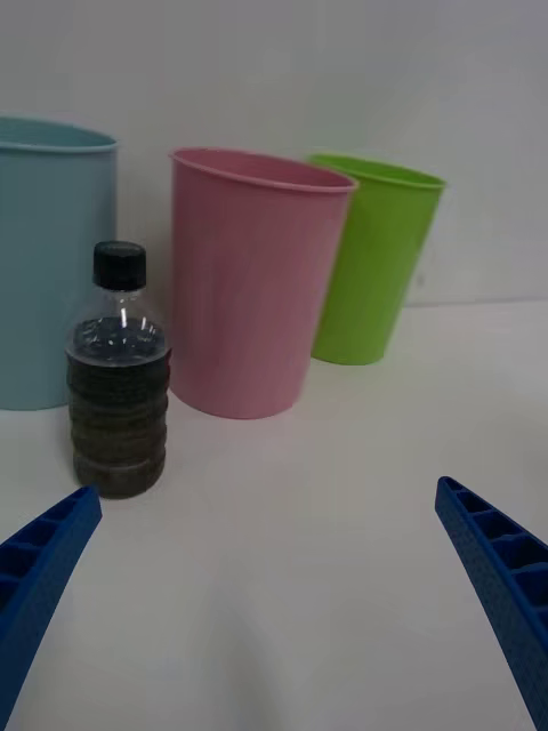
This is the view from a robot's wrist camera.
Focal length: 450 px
distance from camera to the pink bin at 254,279?
Roughly 35.9 centimeters
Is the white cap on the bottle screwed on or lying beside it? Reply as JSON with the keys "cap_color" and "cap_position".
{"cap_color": "black, not white", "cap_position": "on the bottle"}
How much distance lies between the pink bin at 254,279 and the bottle at 120,372, point to point?
Roughly 13.6 centimeters
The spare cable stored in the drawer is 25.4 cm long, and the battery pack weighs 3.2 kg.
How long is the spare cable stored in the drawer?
The spare cable is 25.4 cm long.
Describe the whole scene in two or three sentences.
Three tapered bins, coloured light blue, pink and green, stand in a row on a white surface against a pale wall. A clear bottle holding dark liquid and closed with a black cap stands in front of them on the left. Two blue gripper fingers reach in from the lower left and right edges.
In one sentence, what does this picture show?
The picture shows a bottle of dark liquid and three colourful bins on a white surface, with the blue fingers of a gripper at the sides.
